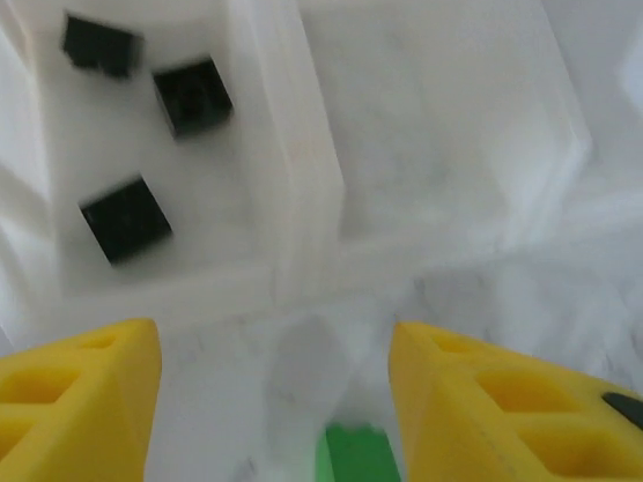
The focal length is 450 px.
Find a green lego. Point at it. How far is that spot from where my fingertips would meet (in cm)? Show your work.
Where the fingertips would meet: pixel (275, 343), depth ≈ 9.5 cm
Green lego: pixel (354, 453), depth ≈ 20.7 cm
Forward = object depth − fingertip depth = 20.7 − 9.5 = 11.2 cm
Right of the fingertips ≈ 3.7 cm
Down from the fingertips ≈ 8.6 cm
Total distance = √(forward² + right² + down²) = √(11.2² + 3.7² + 8.6²) = 14.6 cm
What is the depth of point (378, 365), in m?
0.24
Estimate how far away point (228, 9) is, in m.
0.22
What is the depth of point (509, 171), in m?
0.23
